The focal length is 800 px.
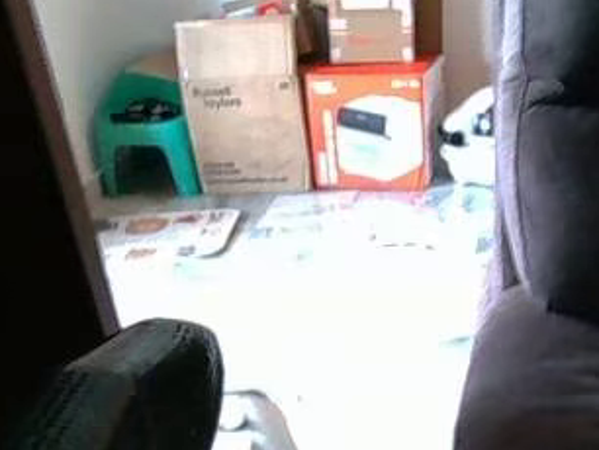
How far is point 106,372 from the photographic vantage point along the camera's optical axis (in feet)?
0.265

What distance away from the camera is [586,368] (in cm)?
58.3

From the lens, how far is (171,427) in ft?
0.278

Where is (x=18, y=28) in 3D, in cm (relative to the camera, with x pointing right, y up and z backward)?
(-28.4, 20.0, -88.3)

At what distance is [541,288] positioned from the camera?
26.56 inches

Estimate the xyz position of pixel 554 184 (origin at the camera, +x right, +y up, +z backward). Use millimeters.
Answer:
(215, 35, -646)

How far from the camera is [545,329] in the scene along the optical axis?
0.647 m

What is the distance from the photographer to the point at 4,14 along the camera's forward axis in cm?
87.5

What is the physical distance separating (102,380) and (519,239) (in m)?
0.655

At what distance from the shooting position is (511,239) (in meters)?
0.722

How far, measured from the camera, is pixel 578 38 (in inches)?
24.68

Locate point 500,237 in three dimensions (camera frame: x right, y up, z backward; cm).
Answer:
(20.2, -1.2, -77.5)

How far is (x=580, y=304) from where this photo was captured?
0.642 metres
